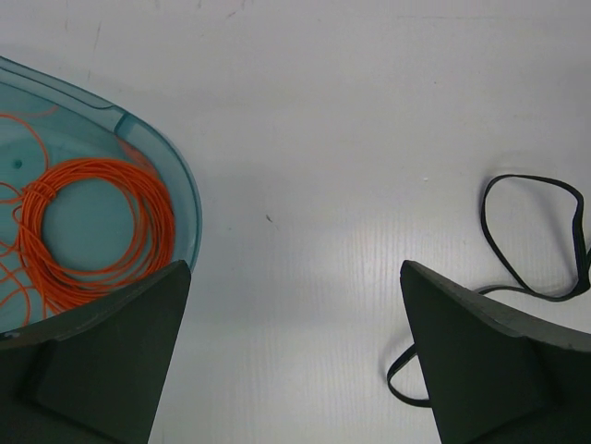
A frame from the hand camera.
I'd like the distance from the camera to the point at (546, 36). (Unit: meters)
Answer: 0.307 m.
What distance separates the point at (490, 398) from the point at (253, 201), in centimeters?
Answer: 24.3 cm.
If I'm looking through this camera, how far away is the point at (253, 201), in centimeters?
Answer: 30.2 cm.
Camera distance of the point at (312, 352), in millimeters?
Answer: 298 mm.
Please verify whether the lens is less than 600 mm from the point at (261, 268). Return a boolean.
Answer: True
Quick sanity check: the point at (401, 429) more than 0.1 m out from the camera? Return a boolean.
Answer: True
